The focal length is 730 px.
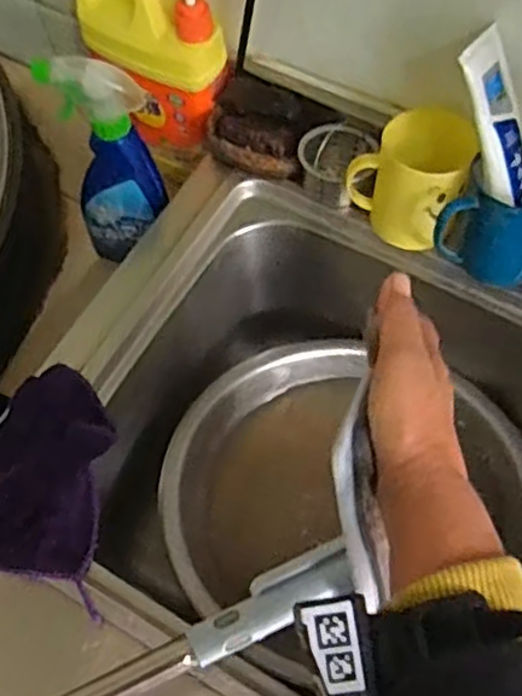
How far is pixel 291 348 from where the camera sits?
78.3cm

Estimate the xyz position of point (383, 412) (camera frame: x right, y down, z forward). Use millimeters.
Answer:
(62, 33, 368)

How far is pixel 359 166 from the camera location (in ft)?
2.13

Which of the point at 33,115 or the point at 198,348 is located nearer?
the point at 198,348

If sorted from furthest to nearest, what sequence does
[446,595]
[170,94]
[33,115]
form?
1. [33,115]
2. [170,94]
3. [446,595]

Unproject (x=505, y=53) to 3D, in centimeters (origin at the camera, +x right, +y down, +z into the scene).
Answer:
(18.4, -21.9, 57.8)

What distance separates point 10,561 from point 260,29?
1.690ft

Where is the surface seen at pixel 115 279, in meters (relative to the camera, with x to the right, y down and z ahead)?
(-0.137, -0.063, 0.698)

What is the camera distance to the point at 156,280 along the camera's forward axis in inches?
27.12

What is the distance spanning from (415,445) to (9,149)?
0.56 meters

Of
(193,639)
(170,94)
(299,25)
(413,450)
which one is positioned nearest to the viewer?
(413,450)

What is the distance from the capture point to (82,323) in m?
0.68

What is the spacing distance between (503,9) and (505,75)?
4.5cm

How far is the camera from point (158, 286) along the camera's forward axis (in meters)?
0.69

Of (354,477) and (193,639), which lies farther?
(193,639)

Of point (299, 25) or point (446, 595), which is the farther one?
point (299, 25)

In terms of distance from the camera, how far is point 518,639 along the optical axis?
29.7 cm

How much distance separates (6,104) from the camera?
773 mm

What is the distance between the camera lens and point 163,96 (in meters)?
0.78

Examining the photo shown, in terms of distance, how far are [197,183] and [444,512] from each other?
48.6 centimetres

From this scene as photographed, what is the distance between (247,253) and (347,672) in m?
0.48

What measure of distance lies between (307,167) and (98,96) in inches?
7.65

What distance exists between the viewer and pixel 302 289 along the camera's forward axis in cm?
82.5
